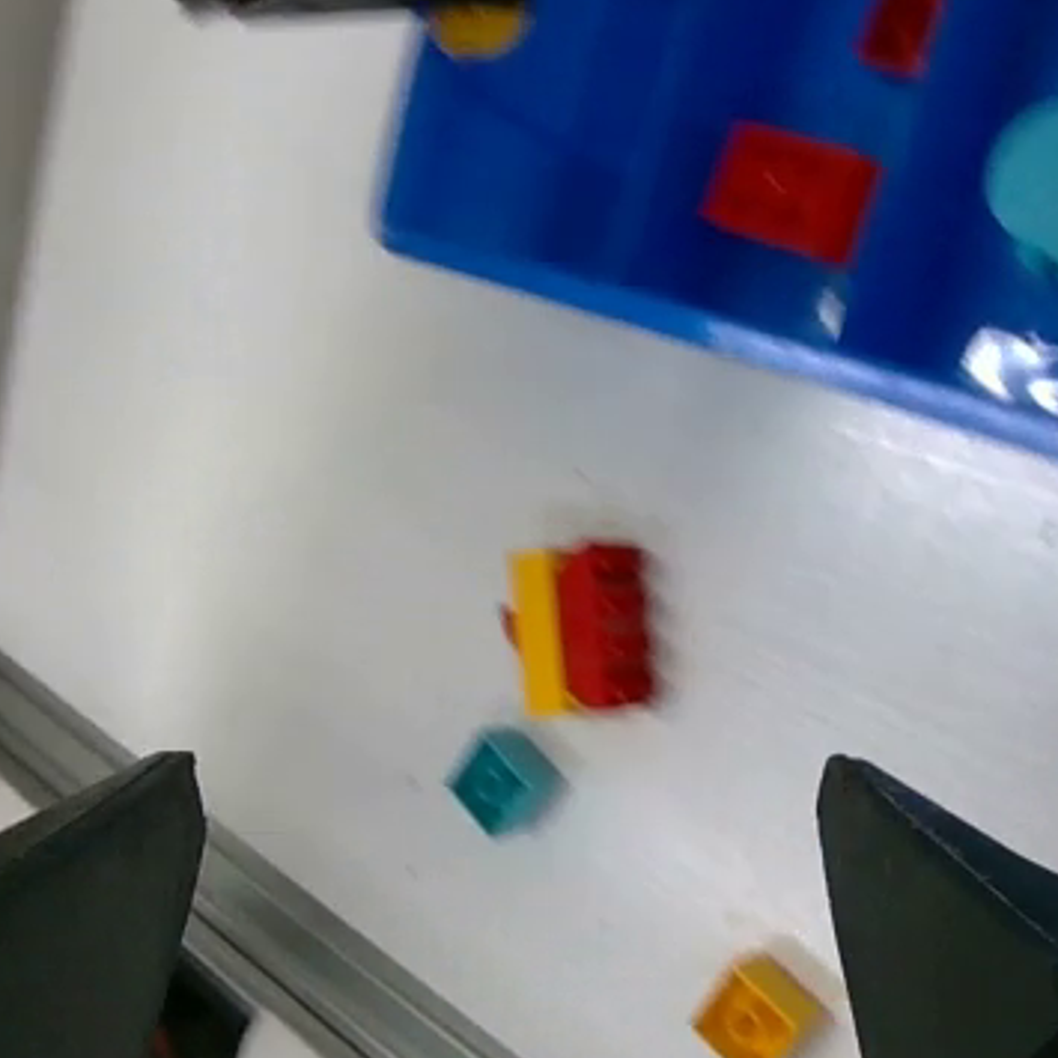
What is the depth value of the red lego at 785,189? The camera is 36.7cm from the red lego at 785,189.
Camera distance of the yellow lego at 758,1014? Looks like 40.3cm.
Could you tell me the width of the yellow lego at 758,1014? 3.8cm, roughly.
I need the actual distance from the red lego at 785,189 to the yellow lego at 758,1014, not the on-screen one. Best guess: 27.4cm.
